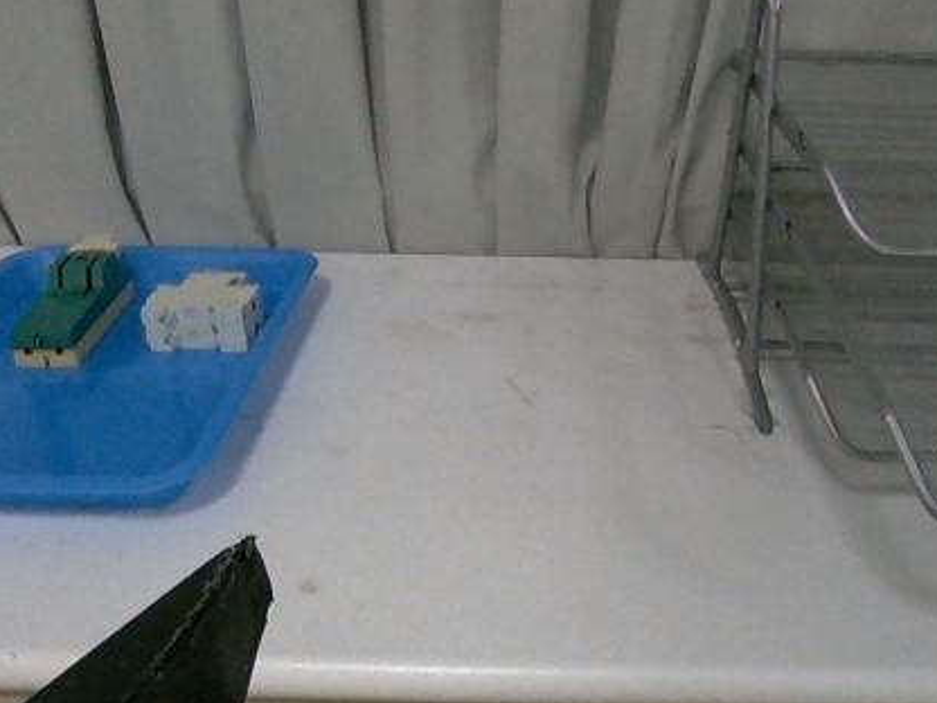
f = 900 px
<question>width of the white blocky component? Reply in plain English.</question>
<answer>Side to side, the width of the white blocky component is about 3.3in.</answer>
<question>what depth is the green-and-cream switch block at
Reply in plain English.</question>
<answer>In this image, the depth of the green-and-cream switch block is roughly 25.9in.</answer>
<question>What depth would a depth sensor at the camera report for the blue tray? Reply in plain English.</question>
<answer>The camera depth at the blue tray is 23.4in.</answer>
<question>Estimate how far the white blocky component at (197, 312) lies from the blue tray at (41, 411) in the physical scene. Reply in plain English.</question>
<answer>As the crow flies, the blue tray to the white blocky component is 4.7in.</answer>
